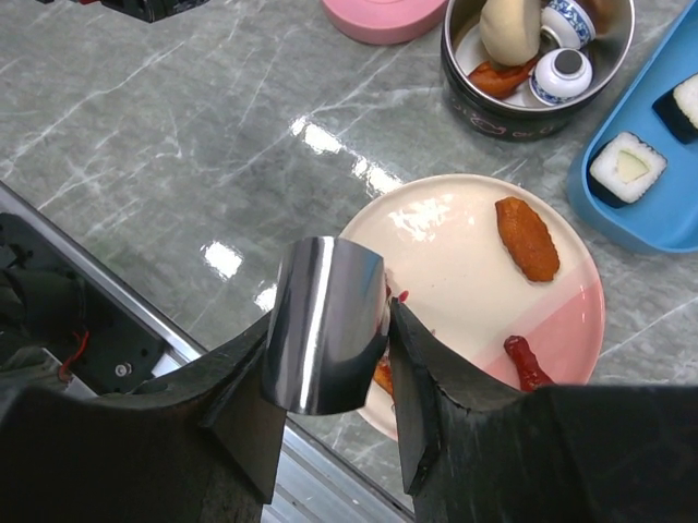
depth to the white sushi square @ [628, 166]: 29 cm
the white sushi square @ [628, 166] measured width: 4 cm
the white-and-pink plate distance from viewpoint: 33 cm
